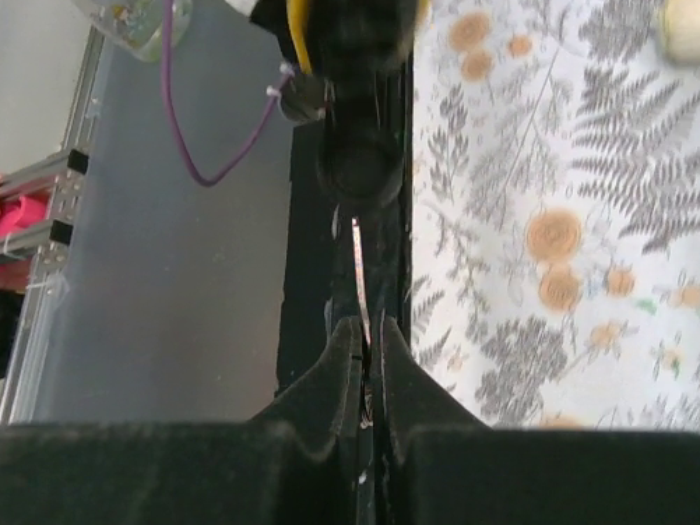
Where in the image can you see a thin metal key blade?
(359, 267)

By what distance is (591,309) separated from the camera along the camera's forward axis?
1.182 feet

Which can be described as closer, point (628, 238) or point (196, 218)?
point (628, 238)

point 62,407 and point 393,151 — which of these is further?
point 62,407

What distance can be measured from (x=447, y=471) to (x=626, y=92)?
16.96 inches

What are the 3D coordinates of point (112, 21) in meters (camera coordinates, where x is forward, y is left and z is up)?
(0.708, 0.303, 0.308)

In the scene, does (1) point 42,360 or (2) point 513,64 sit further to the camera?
(1) point 42,360

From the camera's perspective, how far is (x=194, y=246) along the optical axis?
60.7cm

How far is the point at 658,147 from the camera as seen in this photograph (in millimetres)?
367

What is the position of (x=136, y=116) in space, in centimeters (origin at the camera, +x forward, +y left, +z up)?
(75.8, 29.1, 19.9)

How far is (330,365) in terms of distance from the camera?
107 mm

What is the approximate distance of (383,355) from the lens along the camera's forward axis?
0.369ft

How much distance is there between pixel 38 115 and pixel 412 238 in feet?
7.711

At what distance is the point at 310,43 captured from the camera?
0.126 m

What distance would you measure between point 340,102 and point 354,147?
0.041 ft

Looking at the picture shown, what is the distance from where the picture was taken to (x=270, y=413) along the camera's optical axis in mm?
84

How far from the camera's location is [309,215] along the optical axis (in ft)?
1.720

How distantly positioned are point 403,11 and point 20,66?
103.21 inches
